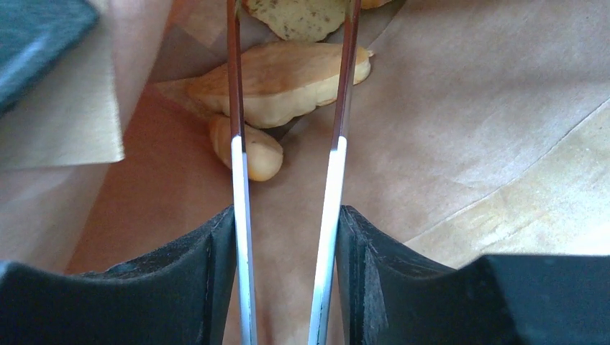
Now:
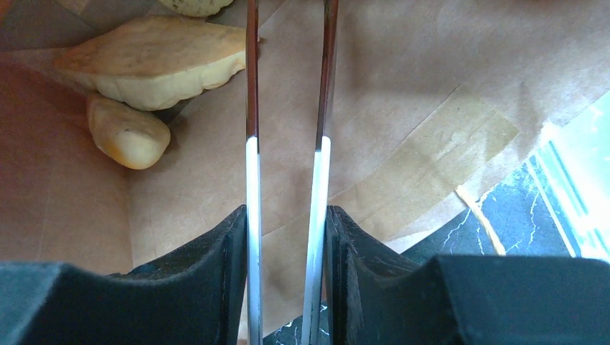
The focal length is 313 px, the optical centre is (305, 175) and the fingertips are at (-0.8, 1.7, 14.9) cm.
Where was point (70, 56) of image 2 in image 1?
[200, 82]
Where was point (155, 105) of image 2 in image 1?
[273, 121]
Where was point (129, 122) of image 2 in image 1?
[254, 135]
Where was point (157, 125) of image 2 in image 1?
[274, 140]
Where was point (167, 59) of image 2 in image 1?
[286, 77]
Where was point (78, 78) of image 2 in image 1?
[207, 101]
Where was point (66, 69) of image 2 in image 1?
[198, 93]
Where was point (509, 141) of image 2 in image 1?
out of view
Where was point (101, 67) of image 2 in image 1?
[228, 89]
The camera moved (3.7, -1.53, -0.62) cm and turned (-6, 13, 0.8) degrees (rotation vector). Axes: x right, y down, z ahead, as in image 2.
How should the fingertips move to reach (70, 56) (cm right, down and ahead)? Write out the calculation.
Match in image 1: (200, 82)
Lens distortion: small, but the shift is too small to rely on once the turn is undone
Estimated depth ≈ 27.1 cm
Right of the camera ≈ -20.7 cm
Down from the camera ≈ -10.5 cm
From the fingertips = (right, down, depth) - fingertips = (-20.7, -10.5, 27.1) - (-0.8, 1.7, 14.9) = (-19.9, -12.2, 12.2) cm
Would closing now pinch that exact spot? no
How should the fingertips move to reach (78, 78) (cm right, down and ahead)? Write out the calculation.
Match in image 1: (207, 101)
Lens distortion: small, but the shift is too small to rely on once the turn is undone
Estimated depth ≈ 26.4 cm
Right of the camera ≈ -19.5 cm
Down from the camera ≈ -8.3 cm
From the fingertips = (right, down, depth) - fingertips = (-19.5, -8.3, 26.4) - (-0.8, 1.7, 14.9) = (-18.7, -10.0, 11.5) cm
Would closing now pinch that exact spot? no
